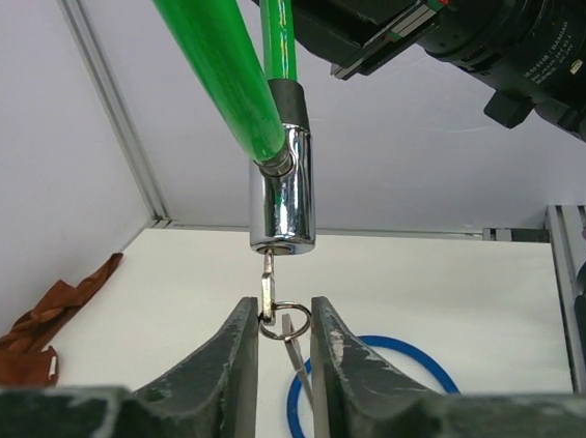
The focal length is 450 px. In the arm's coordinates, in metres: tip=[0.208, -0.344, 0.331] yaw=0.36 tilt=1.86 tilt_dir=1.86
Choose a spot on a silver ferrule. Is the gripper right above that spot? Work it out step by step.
Silver ferrule: pixel (280, 196)
Where the gripper would land: (286, 305)
Offset right in the picture ≈ 0.006 m
Offset up in the picture ≈ 0.011 m
Picture right, in the arm's axes = (cos(yaw), sin(yaw)) = (cos(0.36), sin(0.36)) = (0.936, 0.352)
Picture up, in the arm's axes = (-sin(yaw), cos(yaw)) = (-0.352, 0.936)
Move = offset right × picture right + offset up × picture up = 0.006 × (0.936, 0.352) + 0.011 × (-0.352, 0.936) = (0.002, 0.012) m
New position = tip + move = (0.208, -0.344) + (0.002, 0.012) = (0.210, -0.332) m
Distance to move = √(0.002² + 0.012²) = 0.012 m
Lined up (within 0.02 m)? 0.012 < 0.02, so yes
